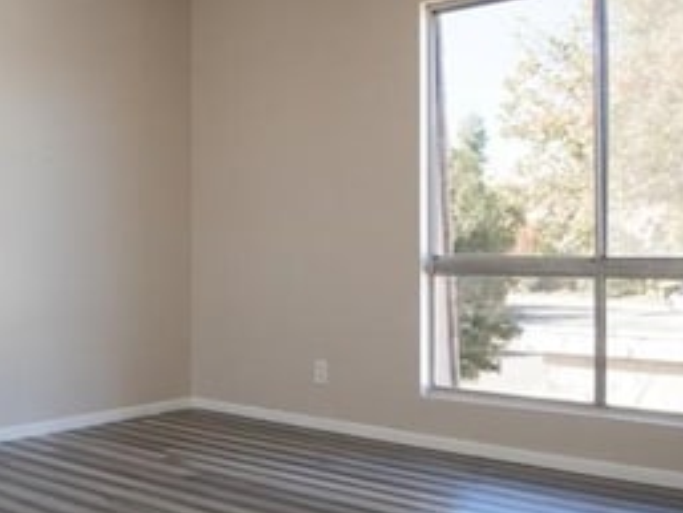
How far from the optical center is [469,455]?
461 cm

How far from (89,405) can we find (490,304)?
2.32 metres

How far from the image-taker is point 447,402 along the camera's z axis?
4772 millimetres

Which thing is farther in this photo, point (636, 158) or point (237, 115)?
point (237, 115)

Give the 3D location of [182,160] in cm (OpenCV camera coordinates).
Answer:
(-104, -62, 570)

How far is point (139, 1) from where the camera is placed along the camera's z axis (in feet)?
17.7

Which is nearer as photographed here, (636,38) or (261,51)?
(636,38)

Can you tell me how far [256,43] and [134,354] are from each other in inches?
81.1

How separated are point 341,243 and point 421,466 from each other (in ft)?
4.55

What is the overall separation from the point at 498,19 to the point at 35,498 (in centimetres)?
326

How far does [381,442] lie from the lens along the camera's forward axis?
4.87m

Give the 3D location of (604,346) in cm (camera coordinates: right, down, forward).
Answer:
(120, 43, 447)

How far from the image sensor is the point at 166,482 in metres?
3.84

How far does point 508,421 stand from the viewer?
459cm

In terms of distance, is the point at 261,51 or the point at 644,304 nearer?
the point at 644,304

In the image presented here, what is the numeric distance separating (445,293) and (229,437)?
139cm

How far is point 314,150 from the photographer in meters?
5.24

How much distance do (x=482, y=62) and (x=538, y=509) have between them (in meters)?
2.31

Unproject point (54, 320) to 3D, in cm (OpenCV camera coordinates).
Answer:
(-162, 36, 484)

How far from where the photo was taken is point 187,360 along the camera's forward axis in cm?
575

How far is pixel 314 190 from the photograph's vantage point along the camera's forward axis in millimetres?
5244
